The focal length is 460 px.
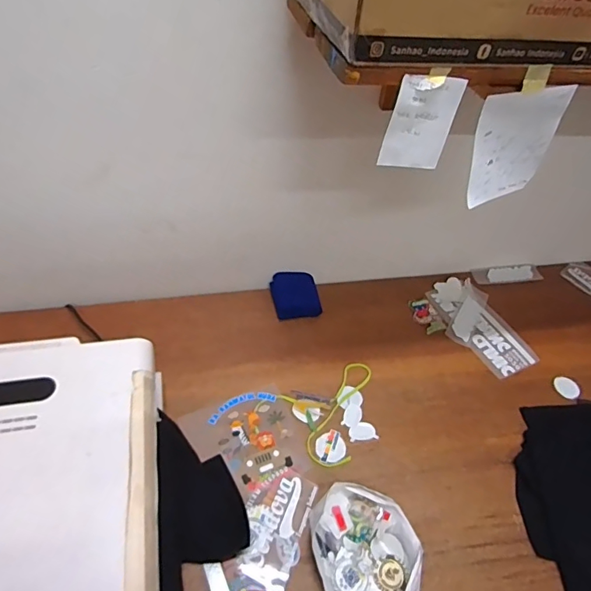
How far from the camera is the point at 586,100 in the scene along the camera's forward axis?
101.6cm

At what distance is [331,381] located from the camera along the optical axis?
984 millimetres

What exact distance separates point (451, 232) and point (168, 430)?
0.830 meters

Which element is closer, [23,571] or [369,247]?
[23,571]

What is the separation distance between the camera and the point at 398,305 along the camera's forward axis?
115.6 centimetres

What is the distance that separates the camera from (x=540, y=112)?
559 mm

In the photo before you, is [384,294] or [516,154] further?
[384,294]

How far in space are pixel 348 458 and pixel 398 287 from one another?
1.629 ft

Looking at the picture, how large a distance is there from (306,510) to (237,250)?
0.584m

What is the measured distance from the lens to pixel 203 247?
1067 millimetres

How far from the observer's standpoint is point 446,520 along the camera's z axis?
82.0 cm

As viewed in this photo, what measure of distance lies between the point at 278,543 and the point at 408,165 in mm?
633

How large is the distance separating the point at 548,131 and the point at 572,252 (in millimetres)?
876

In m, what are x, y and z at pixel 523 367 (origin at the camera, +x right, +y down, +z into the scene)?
(0.528, 0.166, 1.060)

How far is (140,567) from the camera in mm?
584

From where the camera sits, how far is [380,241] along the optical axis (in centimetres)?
114.3

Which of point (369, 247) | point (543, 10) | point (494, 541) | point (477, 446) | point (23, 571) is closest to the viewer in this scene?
point (543, 10)

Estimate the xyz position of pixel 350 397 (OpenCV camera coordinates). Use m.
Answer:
(0.115, 0.214, 0.958)

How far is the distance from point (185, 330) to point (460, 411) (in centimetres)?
62.9

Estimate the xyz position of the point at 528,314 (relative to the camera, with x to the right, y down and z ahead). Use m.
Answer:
(0.603, 0.049, 1.187)

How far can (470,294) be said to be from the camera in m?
1.201

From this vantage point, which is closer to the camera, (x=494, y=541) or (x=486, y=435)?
(x=494, y=541)

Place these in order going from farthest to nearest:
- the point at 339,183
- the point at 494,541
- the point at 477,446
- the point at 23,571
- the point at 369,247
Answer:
the point at 369,247
the point at 339,183
the point at 477,446
the point at 494,541
the point at 23,571
